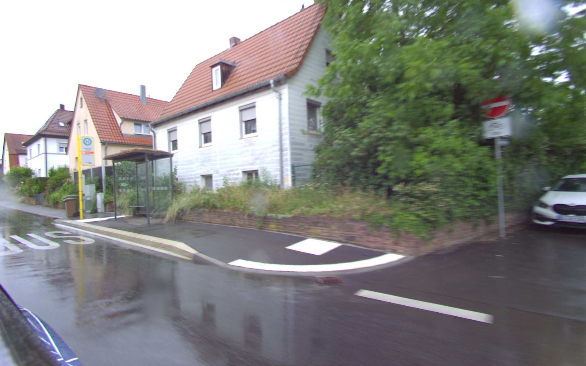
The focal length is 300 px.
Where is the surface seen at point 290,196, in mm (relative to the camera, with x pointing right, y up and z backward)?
(62, -422, -8983)

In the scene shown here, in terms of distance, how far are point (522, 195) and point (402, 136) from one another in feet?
16.6

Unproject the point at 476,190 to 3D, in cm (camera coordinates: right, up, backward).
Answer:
(437, -19, -708)

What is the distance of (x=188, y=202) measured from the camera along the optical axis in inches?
432

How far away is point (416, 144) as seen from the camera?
6.66 metres

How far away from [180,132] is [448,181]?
12712 millimetres

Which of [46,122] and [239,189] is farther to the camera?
[46,122]

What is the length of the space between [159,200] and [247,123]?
4925mm

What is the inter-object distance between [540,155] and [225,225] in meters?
9.12

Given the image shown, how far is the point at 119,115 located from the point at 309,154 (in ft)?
63.4

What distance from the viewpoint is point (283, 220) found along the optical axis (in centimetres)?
813

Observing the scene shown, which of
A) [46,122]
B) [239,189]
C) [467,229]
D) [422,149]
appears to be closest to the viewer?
[422,149]

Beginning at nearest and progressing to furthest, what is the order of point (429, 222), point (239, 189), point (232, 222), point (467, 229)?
1. point (429, 222)
2. point (467, 229)
3. point (232, 222)
4. point (239, 189)

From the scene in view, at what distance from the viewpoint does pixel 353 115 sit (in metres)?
7.68

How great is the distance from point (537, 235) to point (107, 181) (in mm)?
19118

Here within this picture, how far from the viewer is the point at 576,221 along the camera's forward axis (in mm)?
7222

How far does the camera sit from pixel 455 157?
243 inches

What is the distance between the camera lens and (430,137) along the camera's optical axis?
6234mm

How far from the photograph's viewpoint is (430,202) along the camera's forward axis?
603 cm

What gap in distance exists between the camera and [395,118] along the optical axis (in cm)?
671

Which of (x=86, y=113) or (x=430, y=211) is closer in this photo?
(x=430, y=211)

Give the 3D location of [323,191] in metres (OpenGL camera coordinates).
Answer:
(1.02, -0.29, -9.03)

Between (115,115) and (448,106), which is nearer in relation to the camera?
(448,106)
